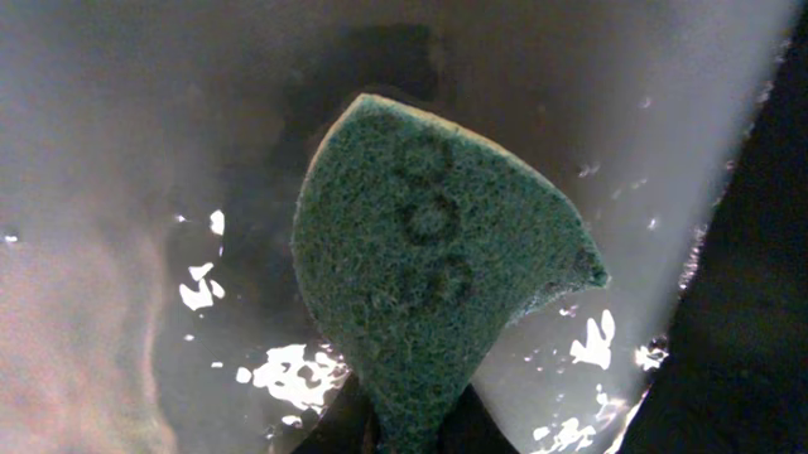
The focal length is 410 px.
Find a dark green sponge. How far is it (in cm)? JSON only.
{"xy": [442, 241], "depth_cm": 6.8}
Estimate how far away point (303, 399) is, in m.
0.10
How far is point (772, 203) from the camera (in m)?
0.08
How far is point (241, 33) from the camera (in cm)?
7.8
